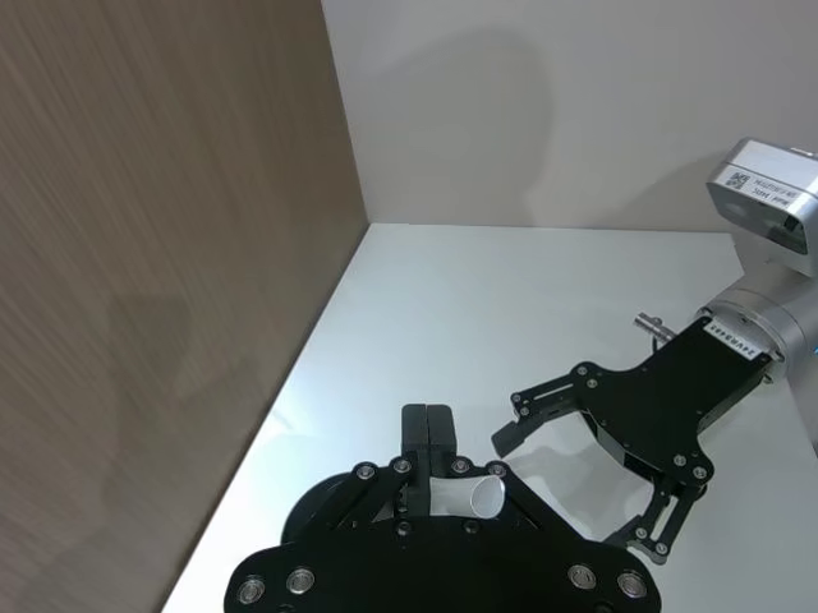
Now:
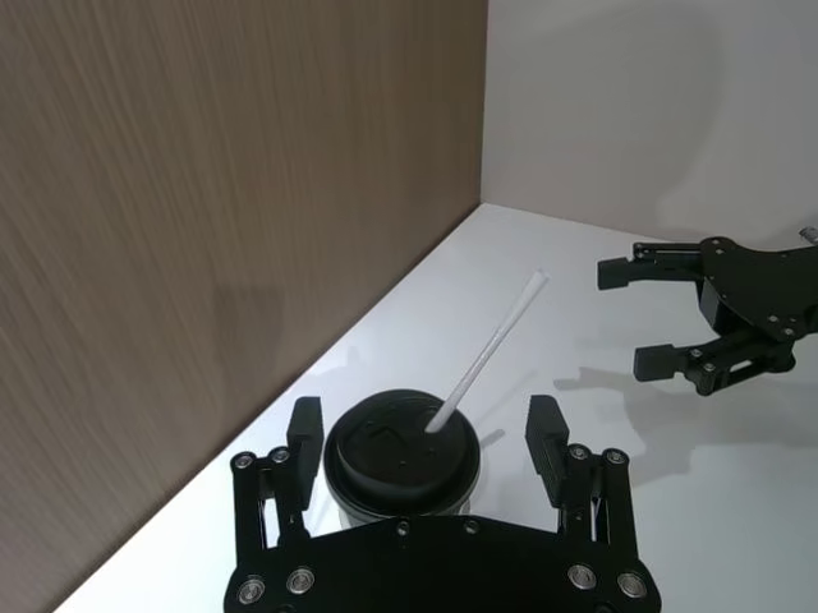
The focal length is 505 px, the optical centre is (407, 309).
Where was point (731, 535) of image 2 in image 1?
[635, 496]
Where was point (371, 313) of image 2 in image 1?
[294, 369]
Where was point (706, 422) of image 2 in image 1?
hidden
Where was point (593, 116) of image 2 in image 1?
[452, 134]
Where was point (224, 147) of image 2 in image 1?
[117, 292]
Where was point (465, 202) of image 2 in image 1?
[356, 228]
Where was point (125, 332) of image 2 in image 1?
[70, 497]
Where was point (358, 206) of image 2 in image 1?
[257, 281]
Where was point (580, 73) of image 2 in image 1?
[432, 98]
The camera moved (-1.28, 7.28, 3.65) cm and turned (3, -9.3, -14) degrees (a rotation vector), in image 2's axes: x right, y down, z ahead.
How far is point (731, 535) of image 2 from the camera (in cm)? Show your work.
Match in image 1: (635, 496)
Lens distortion: small
With the camera's turn undone = (635, 496) rotated by (-3, 9.3, 14) degrees = (685, 611)
Shift in y = 611 − 535 = 76 px
Pixels from centre = 611 − 309 = 302 px
Depth = (focal length × move down − pixels from centre × move ahead) / shift = (505 × 7.28 − 302 × 3.65) / 76 = (3676.4 − 1102.3) / 76 = 2574.1 / 76 = 33.9 cm
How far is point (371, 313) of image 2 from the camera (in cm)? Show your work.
Match in image 1: (294, 369)
Lens distortion: small
With the camera's turn undone = (294, 369) rotated by (-3, 9.3, 14) degrees = (363, 375)
Shift in y = 375 − 313 = 62 px
Pixels from centre = 375 − 309 = 66 px
Depth = (focal length × move down − pixels from centre × move ahead) / shift = (505 × 7.28 − 66 × 3.65) / 62 = (3676.4 − 240.9) / 62 = 3435.5 / 62 = 55.4 cm
